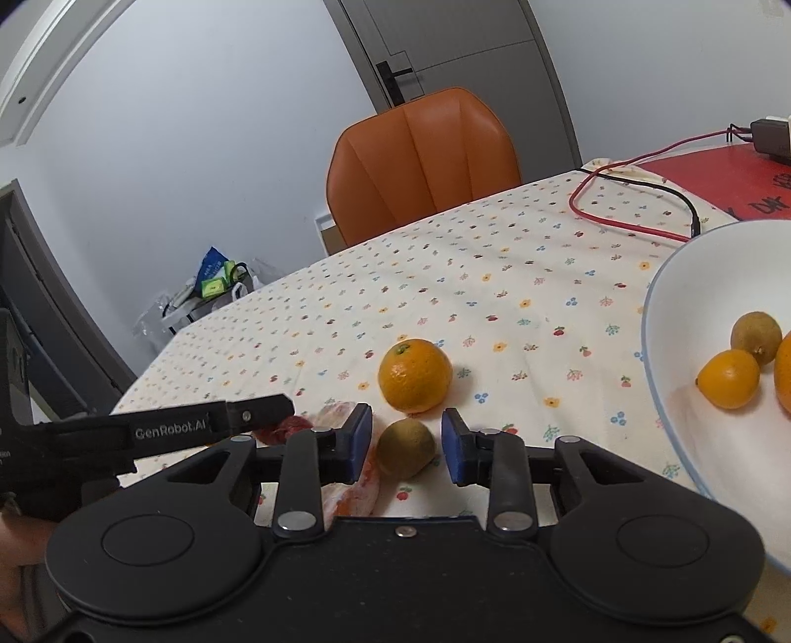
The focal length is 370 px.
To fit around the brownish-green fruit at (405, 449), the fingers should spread 3 centimetres.
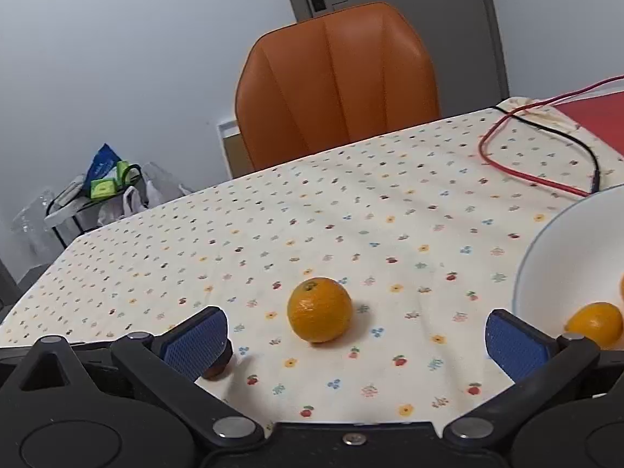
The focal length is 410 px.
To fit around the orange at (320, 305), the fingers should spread 4 centimetres.
